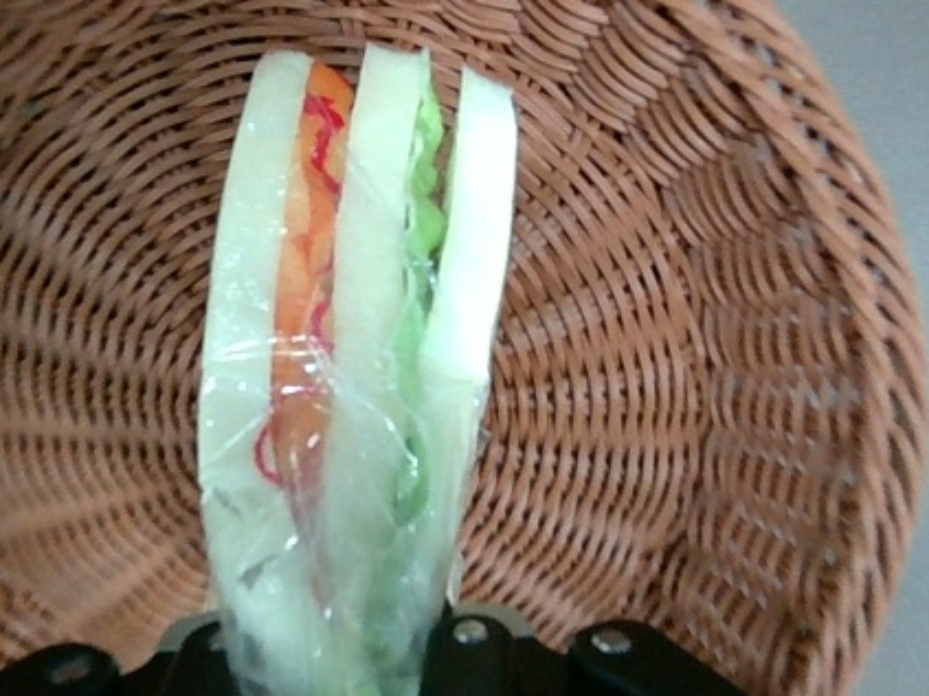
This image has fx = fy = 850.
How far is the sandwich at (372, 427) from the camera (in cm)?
13.0
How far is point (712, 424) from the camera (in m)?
0.238
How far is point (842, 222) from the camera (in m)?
0.180
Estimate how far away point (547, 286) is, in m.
0.225
